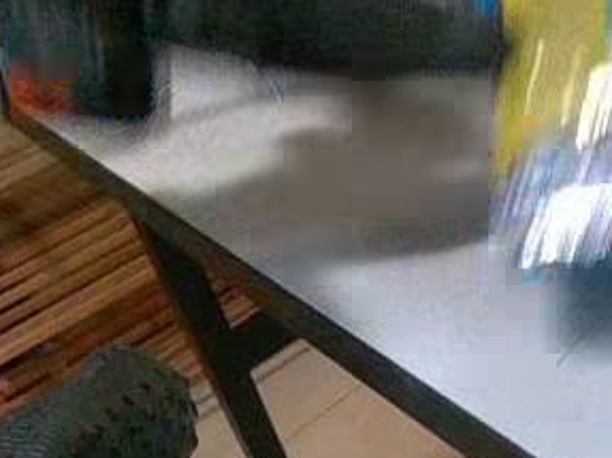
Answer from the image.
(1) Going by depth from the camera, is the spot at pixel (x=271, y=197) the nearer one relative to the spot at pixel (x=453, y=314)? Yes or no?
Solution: no
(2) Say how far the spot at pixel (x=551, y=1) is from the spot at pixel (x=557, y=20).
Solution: 0.6 cm
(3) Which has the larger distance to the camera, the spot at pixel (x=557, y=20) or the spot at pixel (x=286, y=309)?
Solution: the spot at pixel (x=286, y=309)
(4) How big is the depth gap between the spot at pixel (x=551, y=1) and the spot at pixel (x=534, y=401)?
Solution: 2.9 cm
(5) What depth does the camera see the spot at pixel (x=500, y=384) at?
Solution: 17.3 cm
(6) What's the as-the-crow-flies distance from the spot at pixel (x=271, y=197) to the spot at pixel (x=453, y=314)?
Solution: 8.1 cm
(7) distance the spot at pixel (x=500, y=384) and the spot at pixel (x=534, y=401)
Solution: 0.9 cm
